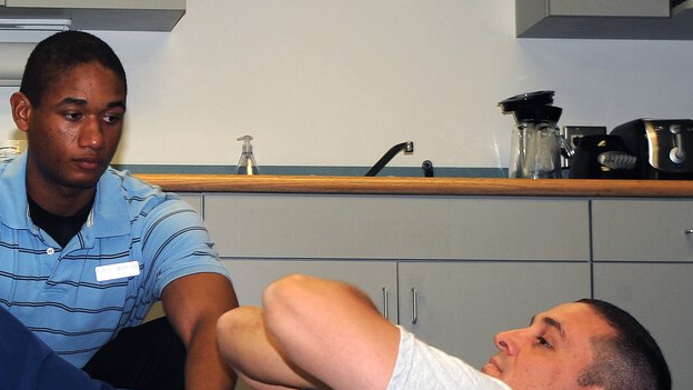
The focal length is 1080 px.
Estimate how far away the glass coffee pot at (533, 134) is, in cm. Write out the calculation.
Endpoints: (531, 92), (531, 178)
Physical size ≈ 29.5 cm
Apparent size = 178 - 92 = 86 px
Depth = focal length × physical size / apparent size = 1080 × 29.5 / 86 = 370.5 cm
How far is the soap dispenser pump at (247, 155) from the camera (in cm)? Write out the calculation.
Endpoints: (244, 135), (247, 175)
Physical size ≈ 13.8 cm
Apparent size = √((247 - 244)² + (175 - 135)²) = 40 px
Depth = focal length × physical size / apparent size = 1080 × 13.8 / 40 = 372.6 cm
